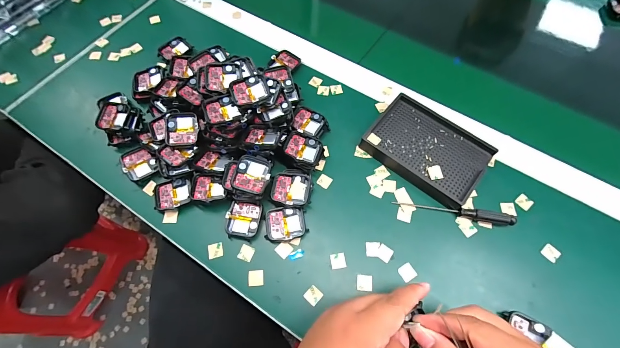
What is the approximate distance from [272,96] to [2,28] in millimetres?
482

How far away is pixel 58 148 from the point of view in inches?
14.89

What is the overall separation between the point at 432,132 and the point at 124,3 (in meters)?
0.538

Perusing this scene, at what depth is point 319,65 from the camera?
1.392ft

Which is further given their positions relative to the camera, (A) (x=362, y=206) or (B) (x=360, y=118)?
(B) (x=360, y=118)

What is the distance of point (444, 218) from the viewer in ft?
1.078

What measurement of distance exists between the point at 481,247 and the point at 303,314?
0.681 ft

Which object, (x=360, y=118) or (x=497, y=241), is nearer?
(x=497, y=241)

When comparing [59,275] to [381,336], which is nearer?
[381,336]

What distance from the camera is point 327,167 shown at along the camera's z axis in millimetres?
356

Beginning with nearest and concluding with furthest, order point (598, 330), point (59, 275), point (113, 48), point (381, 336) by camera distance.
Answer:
point (381, 336) < point (598, 330) < point (113, 48) < point (59, 275)

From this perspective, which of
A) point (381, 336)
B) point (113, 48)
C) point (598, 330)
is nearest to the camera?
point (381, 336)

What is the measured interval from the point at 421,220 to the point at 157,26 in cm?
49.3

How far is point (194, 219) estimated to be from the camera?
336 mm

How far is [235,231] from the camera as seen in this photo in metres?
0.318

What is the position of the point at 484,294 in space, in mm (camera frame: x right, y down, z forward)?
(182, 126, 298)

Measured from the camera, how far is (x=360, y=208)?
0.337 m

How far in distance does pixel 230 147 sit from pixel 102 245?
0.766 m

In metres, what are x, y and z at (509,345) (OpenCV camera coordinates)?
(0.140, 0.120, 0.200)

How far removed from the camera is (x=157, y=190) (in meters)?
0.338

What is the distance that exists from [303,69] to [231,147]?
16.8cm

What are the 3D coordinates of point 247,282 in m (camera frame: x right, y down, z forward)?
(-0.067, 0.116, 0.304)

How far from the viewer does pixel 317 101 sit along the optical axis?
395 mm
